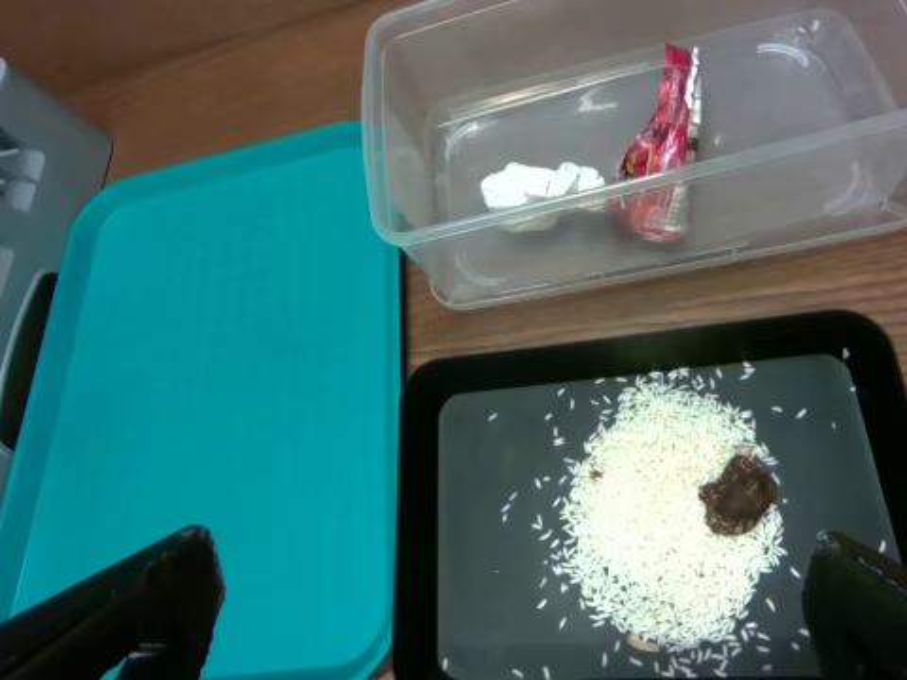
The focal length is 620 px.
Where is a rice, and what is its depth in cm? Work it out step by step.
Pixel: (662, 450)
Opposite edges: (620, 630), (731, 407)
Size in pixels = sqrt((731 - 620)^2 + (630 - 407)^2) = 249 px
Actual size: about 13.9 cm
Depth = focal length * actual size / size in pixels = 620 * 13.9 / 249 = 34.6 cm
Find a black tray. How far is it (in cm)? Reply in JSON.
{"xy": [856, 480], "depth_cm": 32.9}
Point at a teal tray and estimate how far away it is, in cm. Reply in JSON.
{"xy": [208, 422], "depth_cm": 43.9}
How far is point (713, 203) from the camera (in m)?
0.370
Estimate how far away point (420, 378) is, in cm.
37.3
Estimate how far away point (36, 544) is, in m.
0.432
